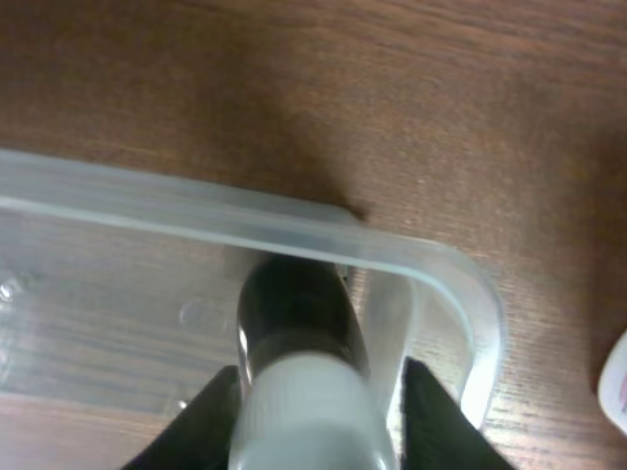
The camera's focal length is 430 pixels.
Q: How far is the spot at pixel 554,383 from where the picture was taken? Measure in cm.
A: roughly 20.3 cm
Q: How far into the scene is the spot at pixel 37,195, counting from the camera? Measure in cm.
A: roughly 17.0 cm
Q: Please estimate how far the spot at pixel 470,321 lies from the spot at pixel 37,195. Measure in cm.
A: roughly 19.4 cm
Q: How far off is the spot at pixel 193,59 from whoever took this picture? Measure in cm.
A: roughly 16.4 cm
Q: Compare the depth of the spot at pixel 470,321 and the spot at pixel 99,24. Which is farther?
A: the spot at pixel 470,321
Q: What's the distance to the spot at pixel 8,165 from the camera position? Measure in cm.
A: roughly 16.8 cm
